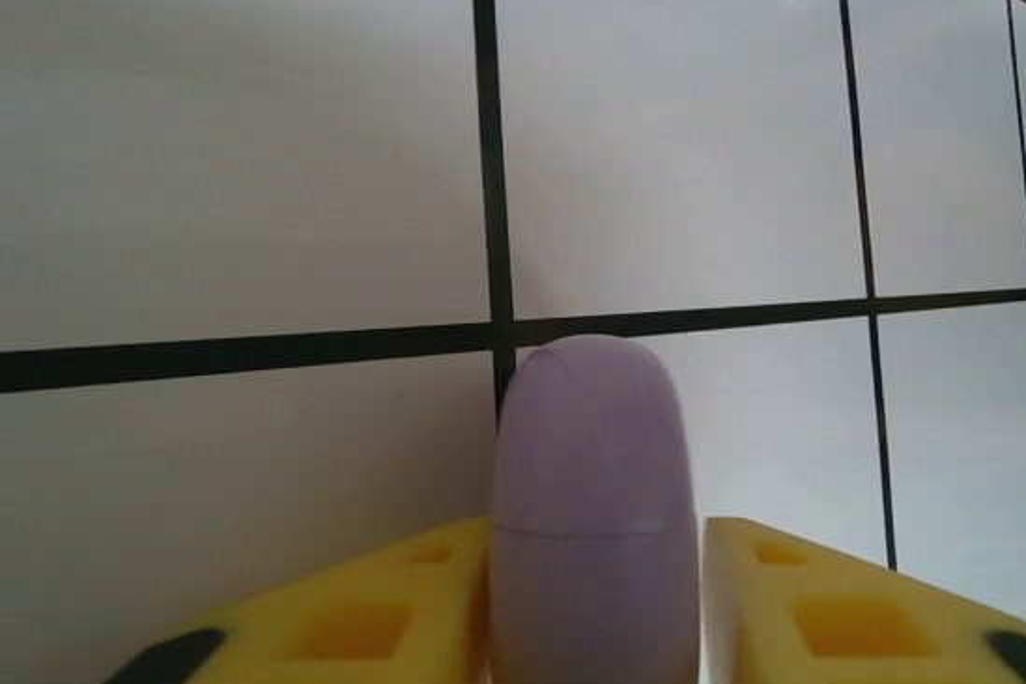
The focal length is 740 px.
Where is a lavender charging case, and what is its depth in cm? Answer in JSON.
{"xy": [595, 475], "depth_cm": 7.1}
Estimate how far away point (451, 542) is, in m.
0.083
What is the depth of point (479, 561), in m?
0.079
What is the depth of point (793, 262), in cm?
15.3
